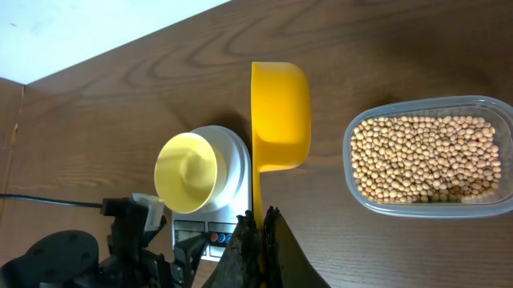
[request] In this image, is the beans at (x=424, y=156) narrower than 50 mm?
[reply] no
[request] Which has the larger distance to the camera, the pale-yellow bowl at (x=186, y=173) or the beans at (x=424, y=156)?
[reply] In this photo, of the pale-yellow bowl at (x=186, y=173) and the beans at (x=424, y=156), the more distant one is the pale-yellow bowl.
